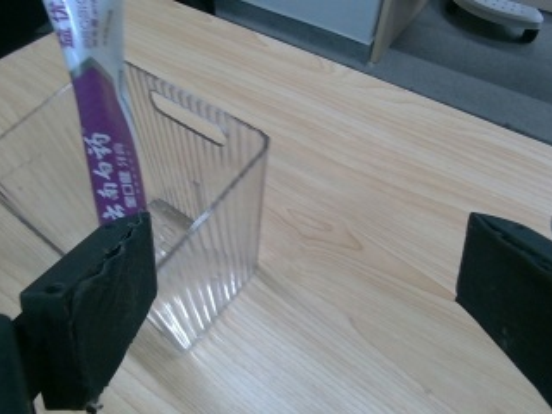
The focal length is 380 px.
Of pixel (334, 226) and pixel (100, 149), pixel (334, 226) is lower.
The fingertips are fourteen centimetres off the table.
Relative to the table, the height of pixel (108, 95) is twelve centimetres.
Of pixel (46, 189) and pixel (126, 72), pixel (46, 189) is lower.
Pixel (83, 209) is four centimetres above the table.
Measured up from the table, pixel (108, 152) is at ten centimetres.
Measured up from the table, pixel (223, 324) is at zero centimetres.
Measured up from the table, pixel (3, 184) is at nine centimetres.
